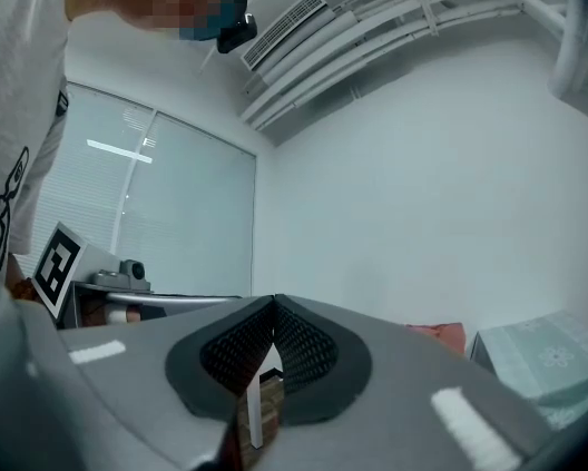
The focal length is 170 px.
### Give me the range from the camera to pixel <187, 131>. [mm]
1198 mm

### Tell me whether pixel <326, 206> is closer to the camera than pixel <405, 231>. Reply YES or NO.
NO

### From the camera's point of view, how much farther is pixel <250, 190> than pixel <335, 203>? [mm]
281 mm

